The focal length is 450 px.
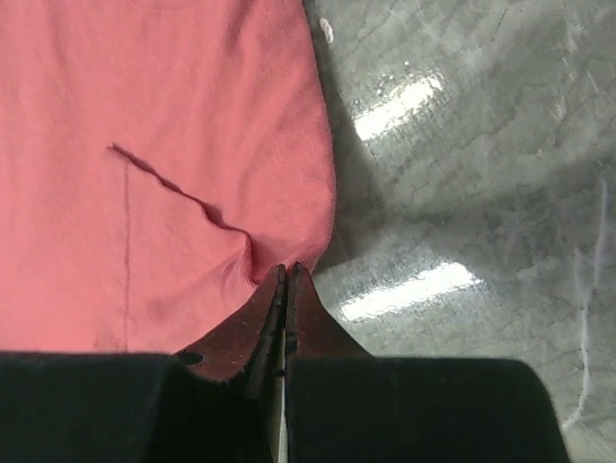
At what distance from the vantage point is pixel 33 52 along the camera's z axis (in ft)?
0.784

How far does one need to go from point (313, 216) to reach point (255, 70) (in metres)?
0.061

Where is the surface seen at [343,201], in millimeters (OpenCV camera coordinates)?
(14, -12, 172)

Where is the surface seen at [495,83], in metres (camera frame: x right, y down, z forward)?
(0.056, -0.044, 0.130)

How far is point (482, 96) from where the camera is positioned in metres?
0.133

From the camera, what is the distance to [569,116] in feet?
0.404

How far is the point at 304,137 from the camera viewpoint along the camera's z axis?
0.554 feet

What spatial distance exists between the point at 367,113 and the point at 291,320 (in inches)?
3.44

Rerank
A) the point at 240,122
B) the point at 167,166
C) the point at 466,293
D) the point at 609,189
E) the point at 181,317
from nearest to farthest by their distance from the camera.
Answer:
the point at 609,189
the point at 466,293
the point at 240,122
the point at 167,166
the point at 181,317

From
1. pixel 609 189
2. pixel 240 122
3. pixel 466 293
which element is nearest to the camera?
pixel 609 189

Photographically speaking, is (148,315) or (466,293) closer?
(466,293)

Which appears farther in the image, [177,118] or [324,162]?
[177,118]

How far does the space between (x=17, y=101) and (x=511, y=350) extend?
0.964 feet

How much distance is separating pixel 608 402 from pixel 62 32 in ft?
0.930

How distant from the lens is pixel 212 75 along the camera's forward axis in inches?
7.14

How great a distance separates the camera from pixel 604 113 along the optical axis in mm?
118

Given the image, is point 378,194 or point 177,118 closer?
point 378,194

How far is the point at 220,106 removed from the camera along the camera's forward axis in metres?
0.185

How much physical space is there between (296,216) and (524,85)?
94mm

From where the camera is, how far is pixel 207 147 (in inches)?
7.77

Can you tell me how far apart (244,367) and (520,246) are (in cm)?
10.8

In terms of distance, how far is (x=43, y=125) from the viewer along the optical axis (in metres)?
0.257

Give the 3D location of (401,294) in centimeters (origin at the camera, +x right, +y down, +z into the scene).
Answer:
(3.6, 2.4, 17.1)
